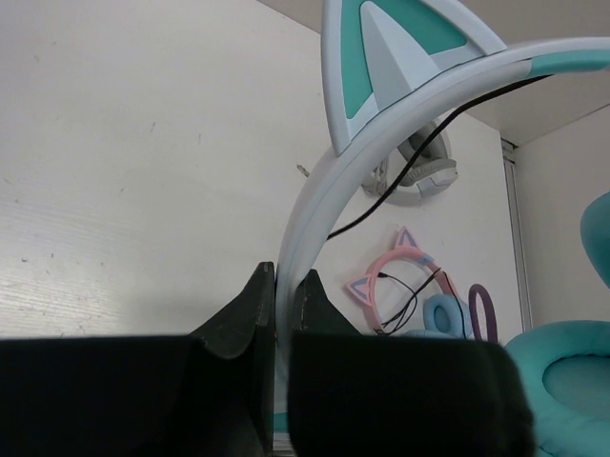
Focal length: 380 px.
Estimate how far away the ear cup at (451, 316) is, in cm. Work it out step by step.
Real size ≈ 7.7 cm
Edge pixels: (423, 316), (469, 316)
Size in the image = 469 - 423 = 46 px
Distance = focal length * real size / size in the image = 380 * 7.7 / 46 = 63.6 cm
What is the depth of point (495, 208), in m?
0.855
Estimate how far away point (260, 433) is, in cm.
7.8
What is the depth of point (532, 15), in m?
0.640
